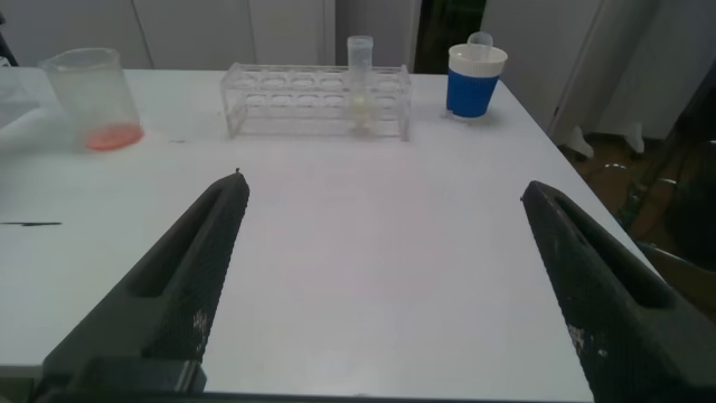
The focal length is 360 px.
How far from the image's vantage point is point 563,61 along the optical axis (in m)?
1.44

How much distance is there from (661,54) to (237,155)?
6.529 ft

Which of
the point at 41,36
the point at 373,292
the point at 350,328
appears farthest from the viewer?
the point at 41,36

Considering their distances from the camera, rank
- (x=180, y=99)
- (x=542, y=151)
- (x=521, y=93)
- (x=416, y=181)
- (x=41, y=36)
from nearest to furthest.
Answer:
(x=416, y=181)
(x=542, y=151)
(x=180, y=99)
(x=41, y=36)
(x=521, y=93)

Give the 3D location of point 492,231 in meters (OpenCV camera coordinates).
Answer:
(0.134, 0.025, 0.353)

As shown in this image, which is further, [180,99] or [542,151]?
[180,99]

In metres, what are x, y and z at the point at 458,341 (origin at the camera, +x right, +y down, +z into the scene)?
(0.075, 0.100, 0.266)

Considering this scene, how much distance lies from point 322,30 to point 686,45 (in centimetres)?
162.1

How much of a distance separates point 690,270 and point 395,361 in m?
1.46

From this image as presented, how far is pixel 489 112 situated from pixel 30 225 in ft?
1.90

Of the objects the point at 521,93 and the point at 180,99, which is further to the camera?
the point at 521,93

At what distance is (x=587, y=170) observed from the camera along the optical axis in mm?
1654

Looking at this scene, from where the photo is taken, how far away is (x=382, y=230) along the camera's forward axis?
353mm

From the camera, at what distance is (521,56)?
146.2cm

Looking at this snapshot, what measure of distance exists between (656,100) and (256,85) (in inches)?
79.59

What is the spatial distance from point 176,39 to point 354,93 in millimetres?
1173

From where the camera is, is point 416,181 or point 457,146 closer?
point 416,181

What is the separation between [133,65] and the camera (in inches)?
53.64

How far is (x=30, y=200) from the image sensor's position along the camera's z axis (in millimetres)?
379

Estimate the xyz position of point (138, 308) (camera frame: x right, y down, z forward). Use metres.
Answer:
(-0.043, 0.020, 0.071)

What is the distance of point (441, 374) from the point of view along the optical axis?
0.813 ft

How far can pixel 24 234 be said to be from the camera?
0.34 m

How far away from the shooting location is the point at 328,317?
0.28 metres
